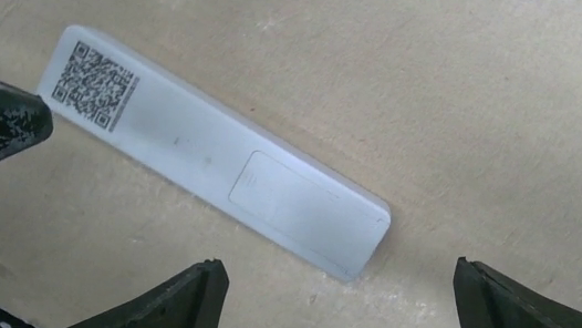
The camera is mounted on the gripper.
Q: Give the lateral move that would center the gripper on the QR label seen at 96,83. Answer in mm. Just the number. Count right as positive.
A: -95
Q: How far does the hand need to go straight ahead to be even with the QR label seen at 96,83? Answer in mm. Just the number.
A: 72
